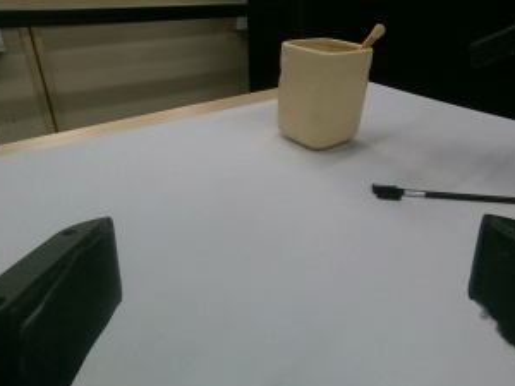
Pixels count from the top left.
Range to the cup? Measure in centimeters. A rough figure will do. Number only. 38
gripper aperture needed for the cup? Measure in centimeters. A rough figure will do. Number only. 10
